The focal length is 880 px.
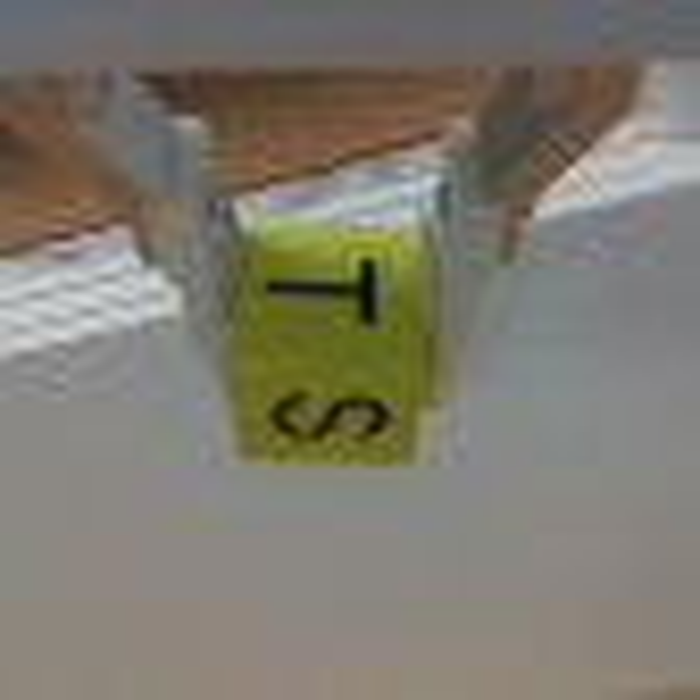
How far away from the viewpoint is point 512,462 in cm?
31.7

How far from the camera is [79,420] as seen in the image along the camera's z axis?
0.939ft

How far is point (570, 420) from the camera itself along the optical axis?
1.011 ft

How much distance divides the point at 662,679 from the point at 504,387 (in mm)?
202

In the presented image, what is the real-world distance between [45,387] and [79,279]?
0.038 meters

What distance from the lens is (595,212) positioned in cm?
26.2

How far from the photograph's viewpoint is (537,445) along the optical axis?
314mm

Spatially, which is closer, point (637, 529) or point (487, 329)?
point (487, 329)

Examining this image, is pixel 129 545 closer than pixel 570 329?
No

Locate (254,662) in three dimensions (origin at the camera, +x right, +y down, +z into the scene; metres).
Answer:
(-0.044, 0.132, 0.373)

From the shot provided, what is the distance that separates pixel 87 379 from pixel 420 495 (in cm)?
12.5

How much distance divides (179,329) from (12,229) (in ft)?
0.290

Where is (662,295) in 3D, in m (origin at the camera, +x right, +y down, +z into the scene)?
(0.096, -0.018, 0.280)

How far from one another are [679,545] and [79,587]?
0.235 m

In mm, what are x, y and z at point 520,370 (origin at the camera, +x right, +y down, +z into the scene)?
(54, 7, 293)

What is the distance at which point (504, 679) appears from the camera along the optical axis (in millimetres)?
396

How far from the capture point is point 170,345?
0.892 feet

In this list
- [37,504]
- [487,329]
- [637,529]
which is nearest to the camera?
[487,329]

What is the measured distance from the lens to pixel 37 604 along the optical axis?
1.109 ft

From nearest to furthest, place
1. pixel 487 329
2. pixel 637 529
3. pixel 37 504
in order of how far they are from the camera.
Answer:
pixel 487 329, pixel 37 504, pixel 637 529

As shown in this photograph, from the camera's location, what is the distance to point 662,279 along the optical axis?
27.6 centimetres

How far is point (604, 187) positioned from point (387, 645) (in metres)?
0.215

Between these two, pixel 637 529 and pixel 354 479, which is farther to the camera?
pixel 637 529
